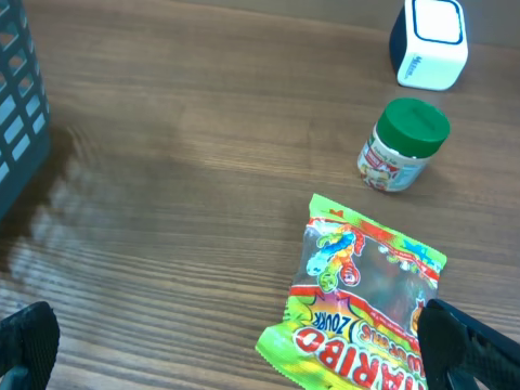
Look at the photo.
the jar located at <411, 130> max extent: 0.10 m
